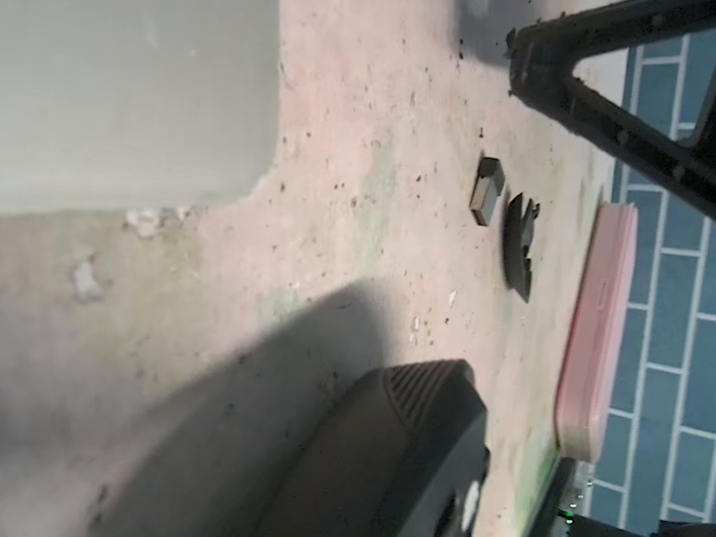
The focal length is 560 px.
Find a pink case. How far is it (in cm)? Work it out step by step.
Pixel: (610, 258)
Opposite edges: (572, 457), (618, 204)
Size in the image = √((618 − 572)² + (457 − 204)²) = 257 px
Physical size ≈ 19.6 cm
Depth = focal length × physical size / size in the image = 560 × 19.6 / 257 = 42.7 cm
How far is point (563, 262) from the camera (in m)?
0.366
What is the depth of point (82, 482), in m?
0.070
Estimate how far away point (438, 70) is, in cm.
15.2
